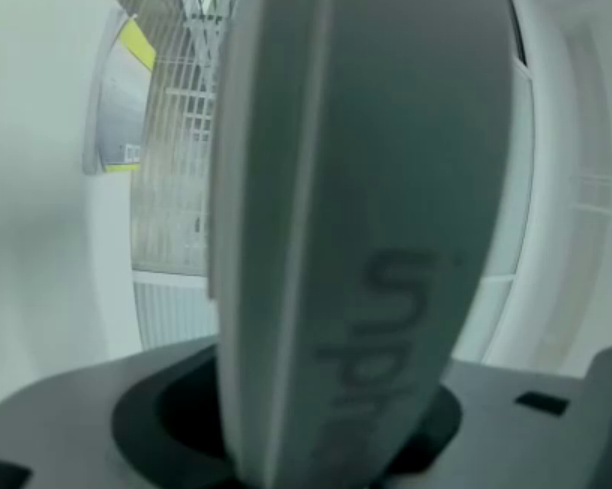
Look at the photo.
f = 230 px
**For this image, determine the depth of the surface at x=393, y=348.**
45 millimetres.

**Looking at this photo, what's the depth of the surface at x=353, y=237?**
35 millimetres.

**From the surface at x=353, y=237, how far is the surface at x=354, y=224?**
2 millimetres.

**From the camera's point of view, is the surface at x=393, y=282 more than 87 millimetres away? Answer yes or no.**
No.

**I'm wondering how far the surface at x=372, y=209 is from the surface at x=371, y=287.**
14 millimetres.

